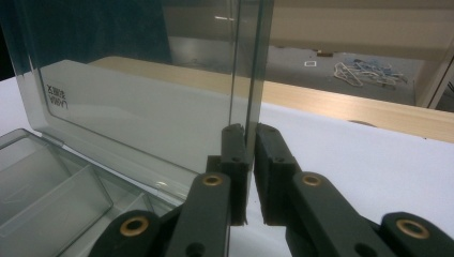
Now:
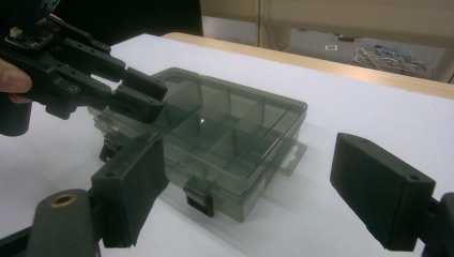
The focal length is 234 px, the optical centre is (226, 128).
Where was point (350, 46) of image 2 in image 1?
[329, 61]
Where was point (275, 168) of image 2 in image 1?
out of view
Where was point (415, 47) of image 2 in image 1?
[394, 60]
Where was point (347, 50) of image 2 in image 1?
[326, 66]
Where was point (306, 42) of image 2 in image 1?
[285, 59]
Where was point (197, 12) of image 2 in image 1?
[162, 33]
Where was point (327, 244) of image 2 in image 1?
out of view
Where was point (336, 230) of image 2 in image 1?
out of view
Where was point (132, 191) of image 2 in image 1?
on the gripper
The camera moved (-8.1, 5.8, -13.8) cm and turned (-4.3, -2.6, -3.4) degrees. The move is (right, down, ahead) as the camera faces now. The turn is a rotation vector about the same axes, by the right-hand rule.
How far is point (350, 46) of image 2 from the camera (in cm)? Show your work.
In image 1: (329, 61)
Lens distortion: small
With the camera's turn undone = (329, 61) rotated by (4.3, 2.6, 3.4) degrees = (349, 47)
Disparity in x = 349 − 350 = -1 px, too small to triangulate
Depth ≈ 212.2 cm
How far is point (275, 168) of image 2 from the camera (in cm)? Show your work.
In image 1: out of view, so can't triangulate
Depth ≈ 19.5 cm
